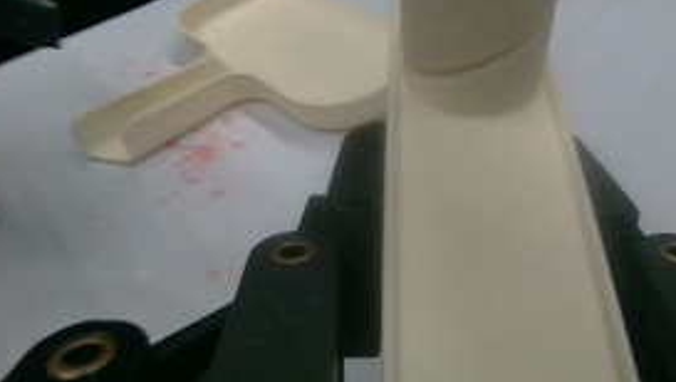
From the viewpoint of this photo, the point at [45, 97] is 13.3 inches away.
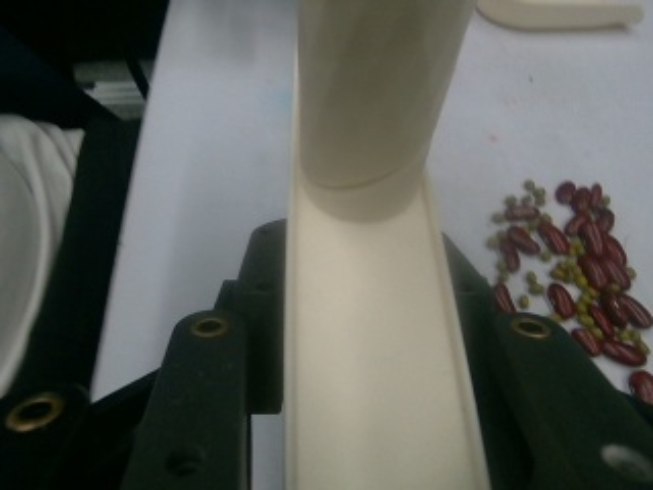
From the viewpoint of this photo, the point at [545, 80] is 10.5 inches away.
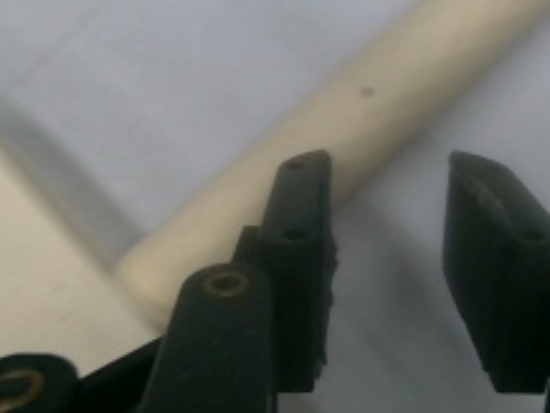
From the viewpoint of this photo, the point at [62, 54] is 5.6 inches away.
